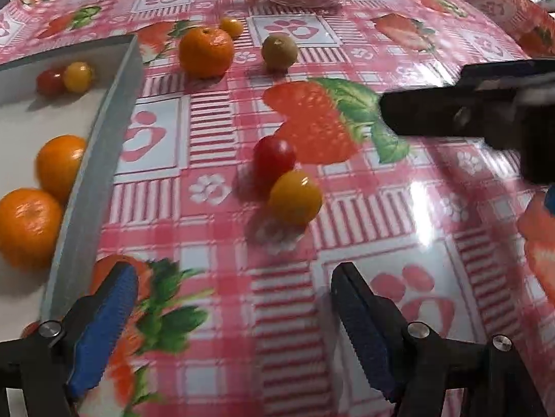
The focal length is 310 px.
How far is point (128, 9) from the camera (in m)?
0.323
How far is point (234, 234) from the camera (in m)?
0.140
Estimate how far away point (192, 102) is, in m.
0.200
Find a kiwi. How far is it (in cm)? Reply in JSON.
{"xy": [279, 51], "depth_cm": 20.1}
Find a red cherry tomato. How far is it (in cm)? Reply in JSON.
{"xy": [272, 155], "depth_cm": 14.4}
